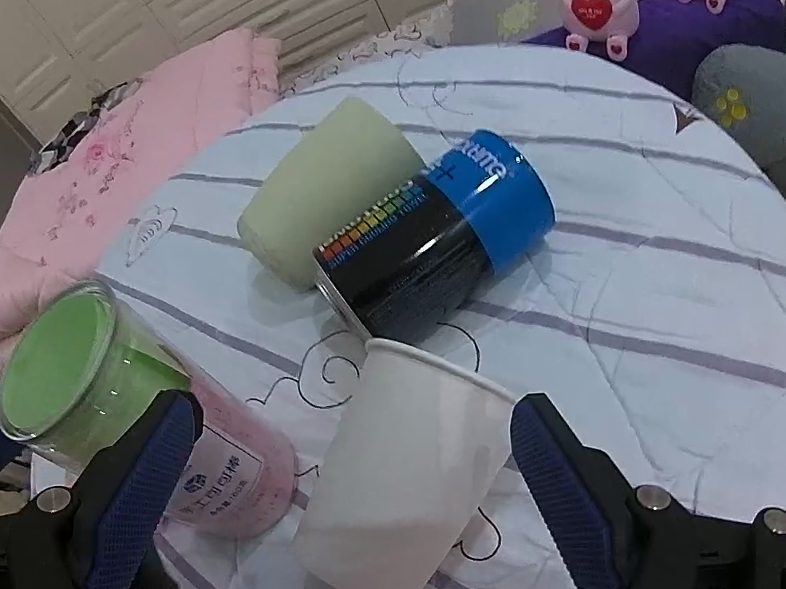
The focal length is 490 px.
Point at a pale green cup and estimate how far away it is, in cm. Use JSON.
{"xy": [327, 196], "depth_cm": 25.7}
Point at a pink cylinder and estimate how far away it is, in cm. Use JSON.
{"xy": [239, 476], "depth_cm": 18.7}
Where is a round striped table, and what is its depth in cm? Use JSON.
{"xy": [678, 284], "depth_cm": 19.4}
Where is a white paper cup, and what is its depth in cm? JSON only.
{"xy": [399, 476], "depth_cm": 14.9}
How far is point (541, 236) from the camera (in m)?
0.226
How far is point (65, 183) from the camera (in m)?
1.115
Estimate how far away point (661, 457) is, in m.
0.155
